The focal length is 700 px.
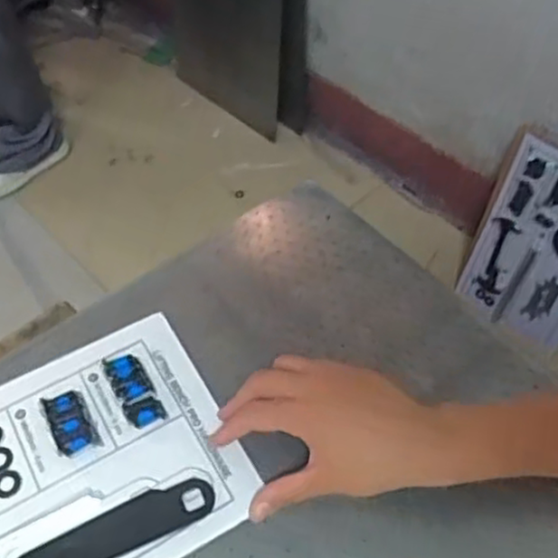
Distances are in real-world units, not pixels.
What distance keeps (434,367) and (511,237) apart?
86.8 cm

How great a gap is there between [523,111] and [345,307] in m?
0.792

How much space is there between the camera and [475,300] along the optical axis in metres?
1.448

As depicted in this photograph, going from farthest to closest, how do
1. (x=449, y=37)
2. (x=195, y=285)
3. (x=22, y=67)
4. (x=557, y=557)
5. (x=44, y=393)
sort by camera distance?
1. (x=22, y=67)
2. (x=449, y=37)
3. (x=195, y=285)
4. (x=44, y=393)
5. (x=557, y=557)

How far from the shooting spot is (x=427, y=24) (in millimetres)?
1388

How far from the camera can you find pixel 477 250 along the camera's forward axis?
1.414 m

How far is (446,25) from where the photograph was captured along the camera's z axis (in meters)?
1.373

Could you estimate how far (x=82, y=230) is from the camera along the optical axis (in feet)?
5.895

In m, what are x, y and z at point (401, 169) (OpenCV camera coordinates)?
(0.285, -0.253, 1.626)

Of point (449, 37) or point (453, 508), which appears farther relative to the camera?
point (449, 37)

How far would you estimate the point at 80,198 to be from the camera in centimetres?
179.6

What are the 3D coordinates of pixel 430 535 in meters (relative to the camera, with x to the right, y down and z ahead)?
(0.101, 0.172, 0.469)

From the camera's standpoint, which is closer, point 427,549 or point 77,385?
point 427,549

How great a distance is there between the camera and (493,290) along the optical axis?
4.645 ft

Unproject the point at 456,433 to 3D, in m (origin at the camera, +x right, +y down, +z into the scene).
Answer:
(0.114, 0.099, 0.448)

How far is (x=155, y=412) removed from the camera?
1.700 ft

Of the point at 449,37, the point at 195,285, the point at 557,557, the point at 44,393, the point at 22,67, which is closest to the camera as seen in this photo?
the point at 557,557

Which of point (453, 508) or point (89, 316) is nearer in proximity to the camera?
point (453, 508)

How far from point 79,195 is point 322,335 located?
136.7cm

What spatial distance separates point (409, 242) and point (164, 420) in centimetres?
125.3

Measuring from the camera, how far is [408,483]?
1.474 feet

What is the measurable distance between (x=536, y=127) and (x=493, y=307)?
38.6cm

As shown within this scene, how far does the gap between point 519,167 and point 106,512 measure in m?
1.015
